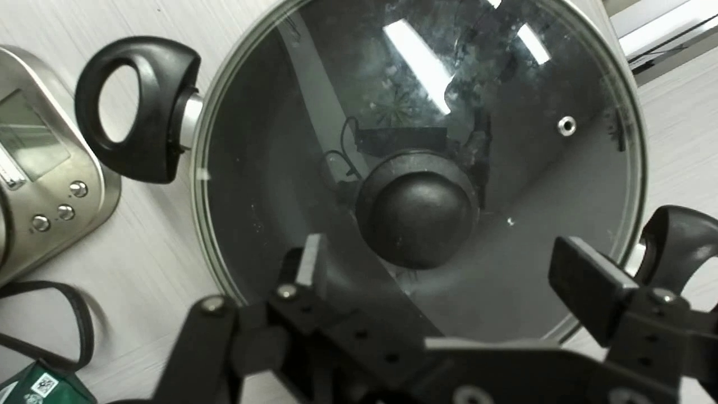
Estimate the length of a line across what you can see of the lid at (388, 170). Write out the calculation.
True span ≈ 24.1 cm
Edge pixels: (196, 170), (644, 170)
Span in pixels = 644 - 196 = 448 px
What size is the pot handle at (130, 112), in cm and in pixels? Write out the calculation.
True span ≈ 7.9 cm
Edge pixels: (116, 172), (149, 36)
Span in pixels = √((149 - 116)² + (172 - 36)²) = 140 px
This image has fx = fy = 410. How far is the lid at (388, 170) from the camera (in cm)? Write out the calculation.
Depth = focal length × true span / span in pixels = 410 × 24.1 / 448 = 22.1 cm
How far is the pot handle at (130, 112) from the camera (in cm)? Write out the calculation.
Depth = focal length × true span / span in pixels = 410 × 7.9 / 140 = 23.1 cm
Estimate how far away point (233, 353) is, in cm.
9.8
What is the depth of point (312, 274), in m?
0.13
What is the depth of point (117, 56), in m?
0.22
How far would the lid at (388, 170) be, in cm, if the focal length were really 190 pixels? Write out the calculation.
Depth = focal length × true span / span in pixels = 190 × 24.1 / 448 = 10.2 cm
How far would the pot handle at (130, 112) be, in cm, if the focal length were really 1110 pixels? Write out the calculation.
Depth = focal length × true span / span in pixels = 1110 × 7.9 / 140 = 62.6 cm
